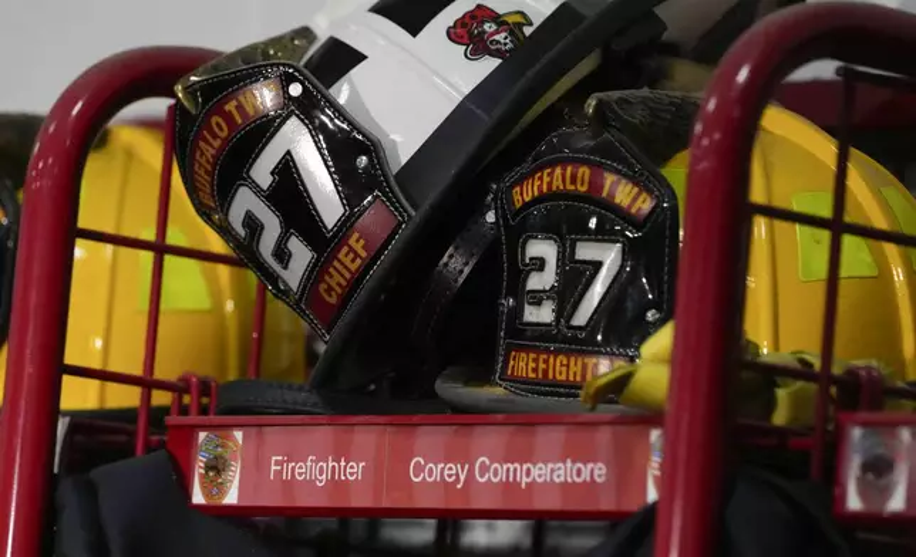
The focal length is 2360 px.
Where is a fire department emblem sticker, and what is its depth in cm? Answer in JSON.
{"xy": [218, 468], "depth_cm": 125.2}
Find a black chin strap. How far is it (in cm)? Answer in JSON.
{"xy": [453, 277], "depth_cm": 126.5}
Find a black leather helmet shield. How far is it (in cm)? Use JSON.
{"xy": [582, 260], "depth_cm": 117.6}
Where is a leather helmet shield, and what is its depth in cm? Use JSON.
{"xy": [290, 185], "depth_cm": 128.2}
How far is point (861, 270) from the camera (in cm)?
125.2
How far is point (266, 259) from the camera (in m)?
1.320
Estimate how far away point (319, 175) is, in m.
1.272
